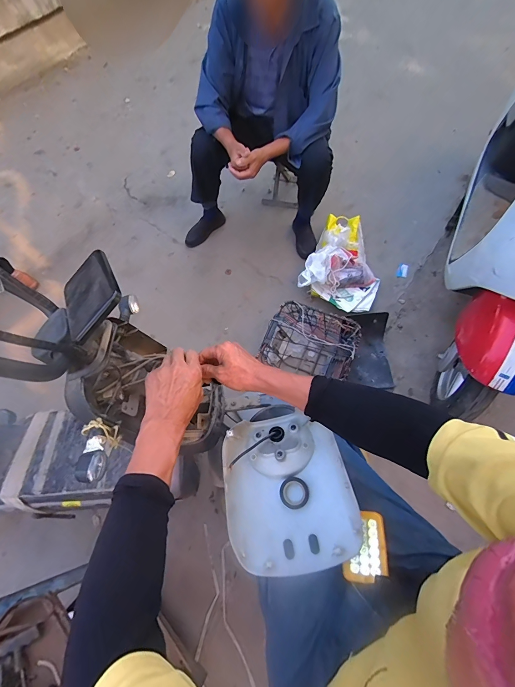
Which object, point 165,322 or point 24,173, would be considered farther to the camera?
point 24,173

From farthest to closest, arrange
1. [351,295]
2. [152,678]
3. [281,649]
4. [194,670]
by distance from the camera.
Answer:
[351,295], [194,670], [281,649], [152,678]

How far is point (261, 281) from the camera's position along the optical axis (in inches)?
55.89

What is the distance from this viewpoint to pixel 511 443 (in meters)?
0.318

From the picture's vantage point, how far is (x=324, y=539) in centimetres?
54.0

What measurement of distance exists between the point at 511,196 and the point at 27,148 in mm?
2526

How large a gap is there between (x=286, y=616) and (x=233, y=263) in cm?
128.0

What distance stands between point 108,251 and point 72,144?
0.990m

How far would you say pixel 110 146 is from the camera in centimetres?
187.6

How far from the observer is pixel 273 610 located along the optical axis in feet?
1.677

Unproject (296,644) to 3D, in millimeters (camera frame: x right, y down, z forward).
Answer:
(60, 460, 476)

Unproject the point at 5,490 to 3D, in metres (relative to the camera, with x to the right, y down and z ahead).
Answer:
(-0.646, 0.377, 0.799)

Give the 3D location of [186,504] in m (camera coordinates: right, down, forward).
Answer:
(-0.231, 0.528, 1.020)

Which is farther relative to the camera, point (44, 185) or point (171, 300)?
point (44, 185)

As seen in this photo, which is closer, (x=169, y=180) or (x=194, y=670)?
(x=194, y=670)

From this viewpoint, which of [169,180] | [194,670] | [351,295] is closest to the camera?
[194,670]

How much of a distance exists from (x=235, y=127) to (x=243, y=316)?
2.407 ft

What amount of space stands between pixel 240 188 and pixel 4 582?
1859mm

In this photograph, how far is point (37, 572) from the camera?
3.353 ft

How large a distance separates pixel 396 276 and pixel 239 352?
116.6 cm

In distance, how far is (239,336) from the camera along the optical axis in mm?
1349

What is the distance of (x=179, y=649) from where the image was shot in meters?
0.804

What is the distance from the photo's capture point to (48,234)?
1.640 meters
